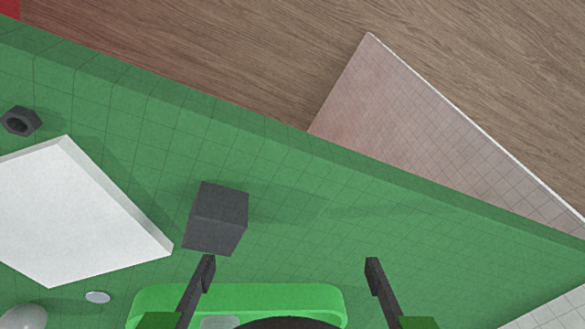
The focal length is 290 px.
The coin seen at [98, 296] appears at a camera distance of 10 inches.
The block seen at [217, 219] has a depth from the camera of 6 inches.
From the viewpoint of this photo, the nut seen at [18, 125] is 6 inches away.
